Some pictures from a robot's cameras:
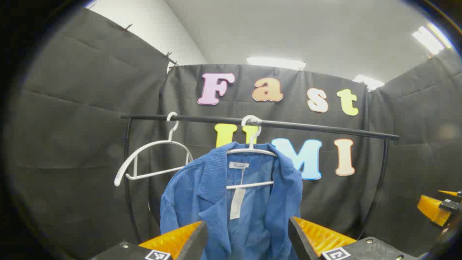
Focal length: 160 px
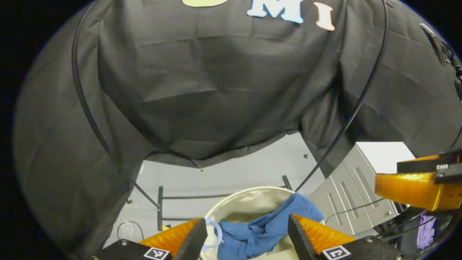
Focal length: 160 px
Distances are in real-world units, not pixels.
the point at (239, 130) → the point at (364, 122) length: 36.7 inches.
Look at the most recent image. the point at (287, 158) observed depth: 45.7 inches.
